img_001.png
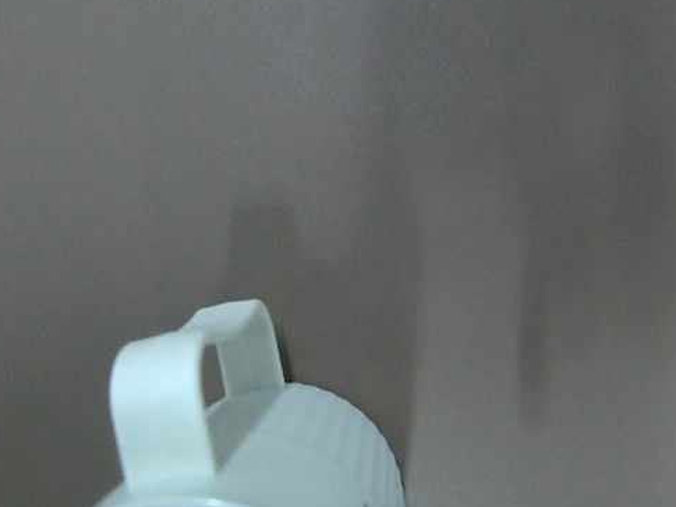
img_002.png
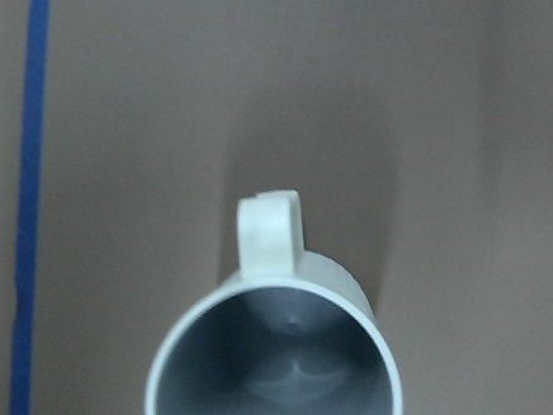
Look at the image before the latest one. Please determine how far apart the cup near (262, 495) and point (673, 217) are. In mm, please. Around 153 millimetres.
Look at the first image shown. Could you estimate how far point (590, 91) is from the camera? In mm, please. It's 199 millimetres away.
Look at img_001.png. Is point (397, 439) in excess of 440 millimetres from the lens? No
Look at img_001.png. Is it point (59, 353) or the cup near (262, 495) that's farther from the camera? Point (59, 353) is the more distant one.
